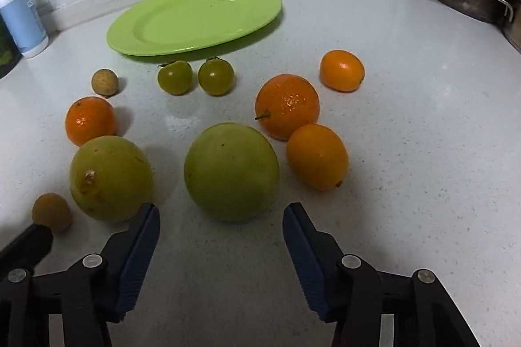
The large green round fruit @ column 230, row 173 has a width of 2 inches.
